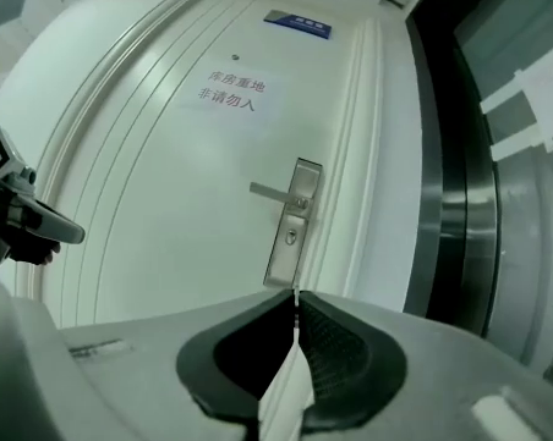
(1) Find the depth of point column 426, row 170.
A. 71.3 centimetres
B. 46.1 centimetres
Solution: B
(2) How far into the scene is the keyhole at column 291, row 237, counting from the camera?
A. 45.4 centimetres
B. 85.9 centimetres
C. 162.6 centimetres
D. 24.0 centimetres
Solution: A
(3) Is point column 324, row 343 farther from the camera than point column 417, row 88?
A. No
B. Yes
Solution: A
